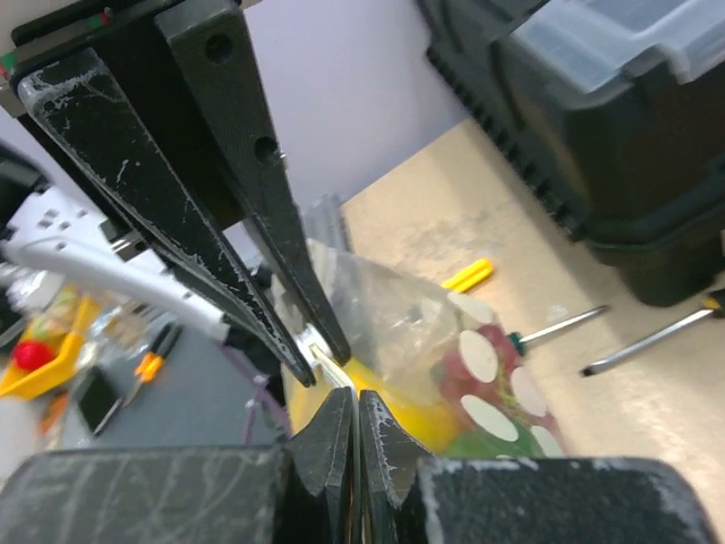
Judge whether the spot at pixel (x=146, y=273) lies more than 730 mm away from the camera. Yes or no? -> No.
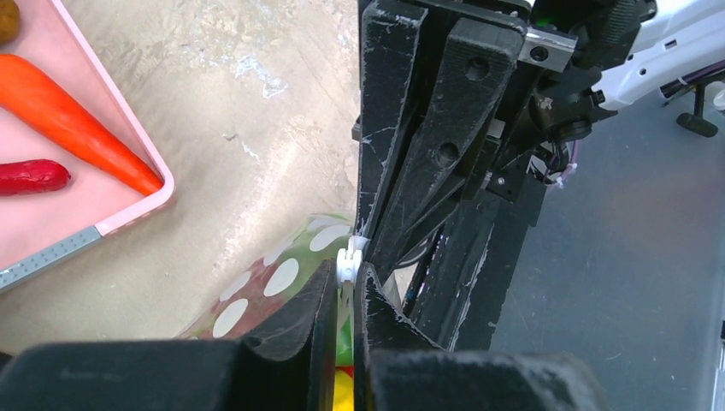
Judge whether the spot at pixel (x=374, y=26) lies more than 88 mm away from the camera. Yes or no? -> Yes.
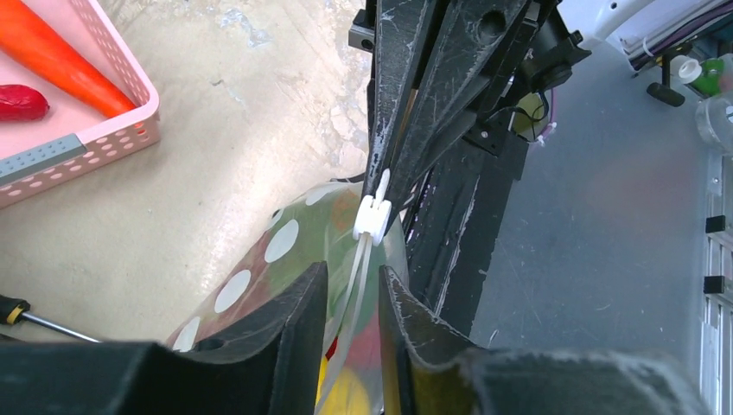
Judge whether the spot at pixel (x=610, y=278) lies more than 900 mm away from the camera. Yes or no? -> No.
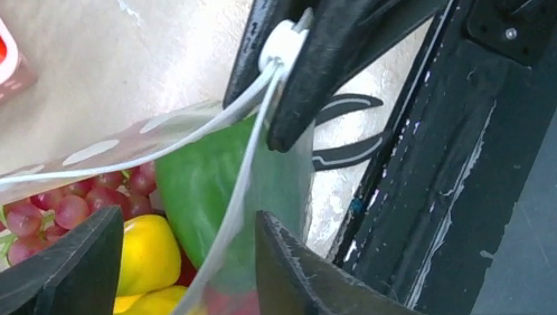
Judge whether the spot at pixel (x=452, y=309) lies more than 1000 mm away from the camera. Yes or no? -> No.
